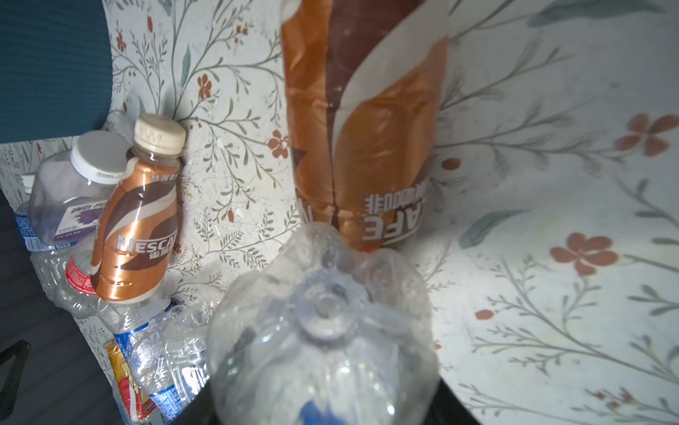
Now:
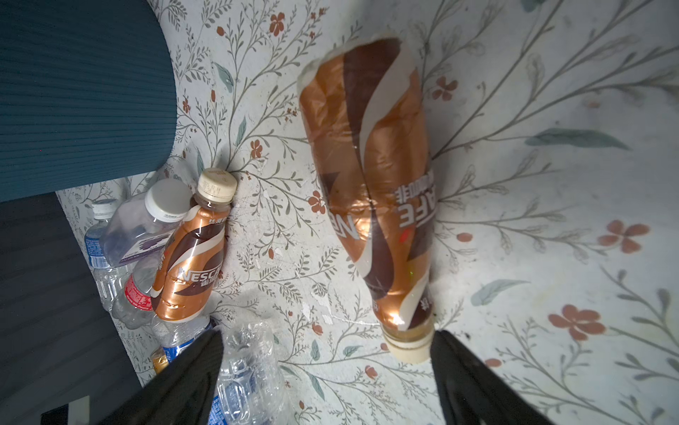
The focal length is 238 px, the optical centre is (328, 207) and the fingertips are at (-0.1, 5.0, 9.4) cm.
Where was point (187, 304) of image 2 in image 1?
[135, 280]
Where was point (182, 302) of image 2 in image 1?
[128, 279]
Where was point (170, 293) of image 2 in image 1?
[111, 268]
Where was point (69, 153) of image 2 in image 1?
out of view
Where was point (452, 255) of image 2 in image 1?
[437, 188]
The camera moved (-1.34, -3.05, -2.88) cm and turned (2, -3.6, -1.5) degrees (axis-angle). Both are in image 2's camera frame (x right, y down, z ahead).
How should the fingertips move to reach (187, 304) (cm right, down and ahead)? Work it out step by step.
In image 1: (135, 280)
Lens distortion: small
With the camera's turn undone = (135, 280) rotated by (-2, 3.6, 1.5) degrees = (155, 281)
Disparity in x = 155 - 187 = -32 px
Pixels from centre = 155 - 328 = -173 px
Depth = (focal length * move right - pixels from centre * move ahead) / disparity = (238 * (-1.34) - (-173) * (-2.88)) / (-32) = (-318.92 - 498.24) / (-32) = -817.16 / (-32) = 25.5 cm
Right of the camera: about -15.0 cm
Down from the camera: about 9.7 cm
From the fingertips = (right, down, depth) - fingertips = (-15.0, 9.7, 25.5) - (-0.1, 5.0, 9.4) = (-14.9, 4.7, 16.1) cm
Would closing now pinch that exact spot? no
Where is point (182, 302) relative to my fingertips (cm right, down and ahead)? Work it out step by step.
In image 1: (128, 279)
Lens distortion: small
With the camera's turn undone = (128, 279) rotated by (-2, 3.6, 1.5) degrees = (149, 279)
Disparity in x = 149 - 182 = -33 px
Pixels from centre = 149 - 328 = -179 px
Depth = (focal length * move right - pixels from centre * move ahead) / disparity = (238 * (-1.34) - (-179) * (-2.88)) / (-33) = (-318.92 - 515.52) / (-33) = -834.44 / (-33) = 25.3 cm
Right of the camera: about -15.5 cm
Down from the camera: about 9.5 cm
From the fingertips = (right, down, depth) - fingertips = (-15.5, 9.5, 25.3) - (-0.1, 5.0, 9.4) = (-15.4, 4.5, 15.9) cm
Would closing now pinch that exact spot? no
